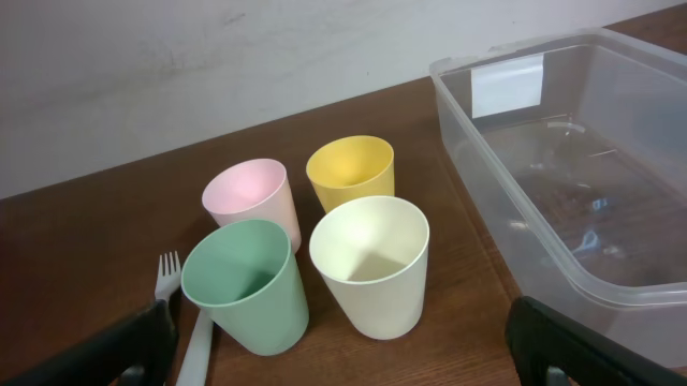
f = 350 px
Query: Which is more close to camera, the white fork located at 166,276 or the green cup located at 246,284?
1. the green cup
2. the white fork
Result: 1. the green cup
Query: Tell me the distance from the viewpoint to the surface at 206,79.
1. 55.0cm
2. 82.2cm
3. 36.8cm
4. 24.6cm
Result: 1. 55.0cm
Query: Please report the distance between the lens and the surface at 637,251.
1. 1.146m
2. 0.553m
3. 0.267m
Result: 3. 0.267m
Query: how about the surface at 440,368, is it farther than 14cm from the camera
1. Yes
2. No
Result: 1. Yes
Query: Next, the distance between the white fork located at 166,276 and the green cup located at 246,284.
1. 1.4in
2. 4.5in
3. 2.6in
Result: 2. 4.5in
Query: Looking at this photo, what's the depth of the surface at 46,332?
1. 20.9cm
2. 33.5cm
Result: 2. 33.5cm
